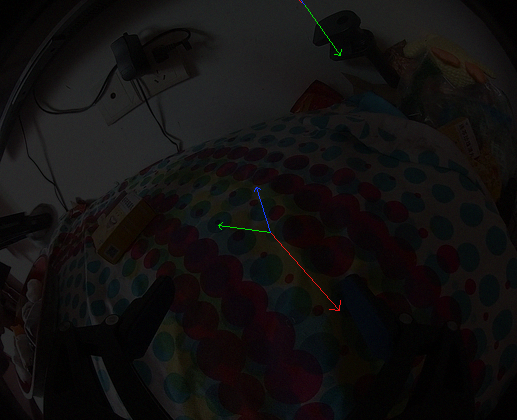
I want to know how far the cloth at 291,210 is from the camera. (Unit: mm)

Depth: 165 mm.

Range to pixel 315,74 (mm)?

Its depth is about 252 mm.

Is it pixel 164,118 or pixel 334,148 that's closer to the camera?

I'd say pixel 334,148.

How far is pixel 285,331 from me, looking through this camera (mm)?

Maybe 106 mm.

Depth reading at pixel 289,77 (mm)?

Roughly 255 mm.

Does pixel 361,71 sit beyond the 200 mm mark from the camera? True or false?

True

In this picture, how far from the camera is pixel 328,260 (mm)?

It's 127 mm away.

